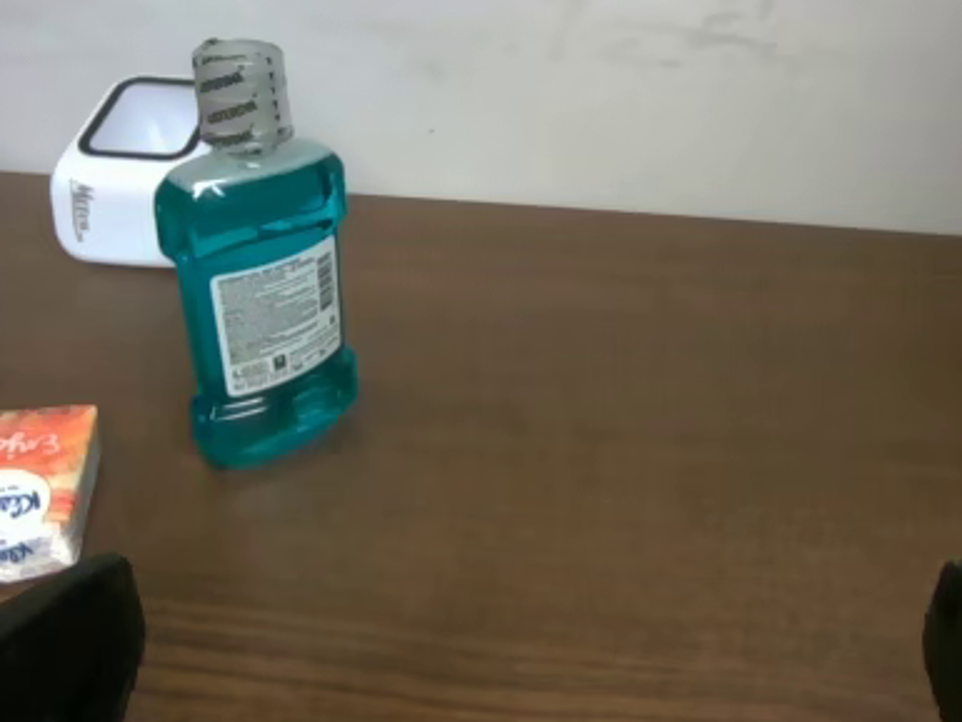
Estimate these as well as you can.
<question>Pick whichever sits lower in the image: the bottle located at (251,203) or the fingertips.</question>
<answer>In the image, the fingertips appear lower than the bottle located at (251,203).</answer>
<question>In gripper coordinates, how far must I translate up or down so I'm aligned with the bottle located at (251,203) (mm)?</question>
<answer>It's 22 mm down in the gripper's frame.</answer>
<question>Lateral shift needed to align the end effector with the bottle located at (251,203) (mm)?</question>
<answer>It comes to 106 mm to the left.</answer>
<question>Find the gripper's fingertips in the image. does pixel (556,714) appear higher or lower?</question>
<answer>In the image, pixel (556,714) appears lower than the gripper's fingertips.</answer>
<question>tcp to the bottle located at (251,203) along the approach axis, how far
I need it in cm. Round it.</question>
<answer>I'd say 22 cm.</answer>
